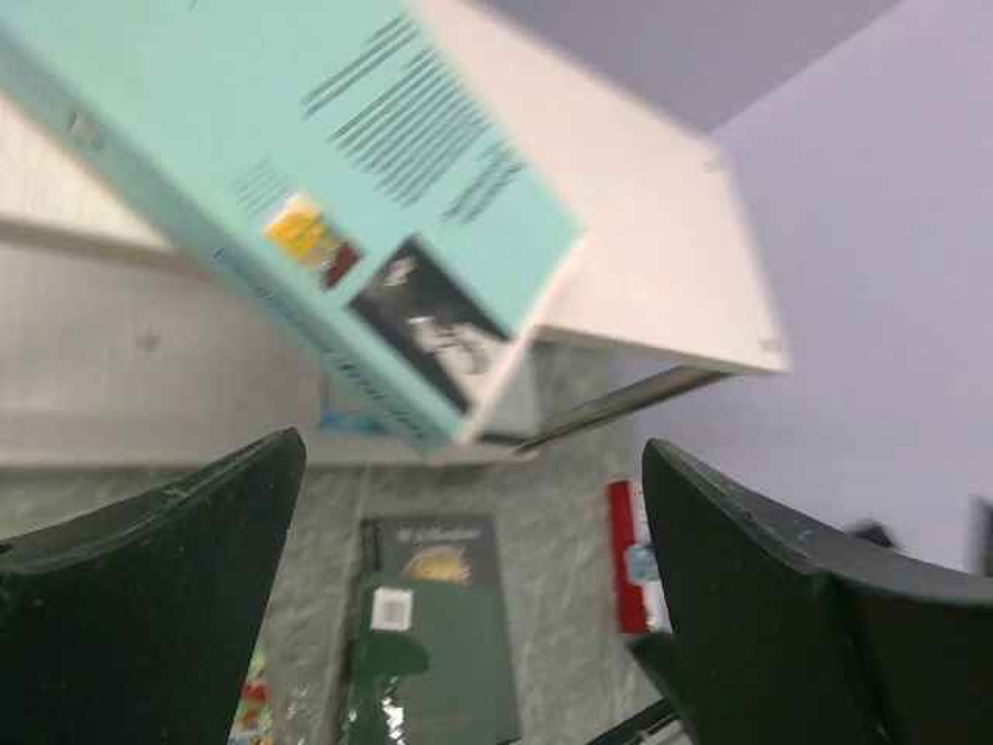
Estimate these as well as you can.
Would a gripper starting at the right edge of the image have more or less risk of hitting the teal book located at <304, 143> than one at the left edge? less
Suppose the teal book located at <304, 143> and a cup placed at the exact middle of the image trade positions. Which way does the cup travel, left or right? left
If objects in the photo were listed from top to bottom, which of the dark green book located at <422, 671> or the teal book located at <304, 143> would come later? the dark green book
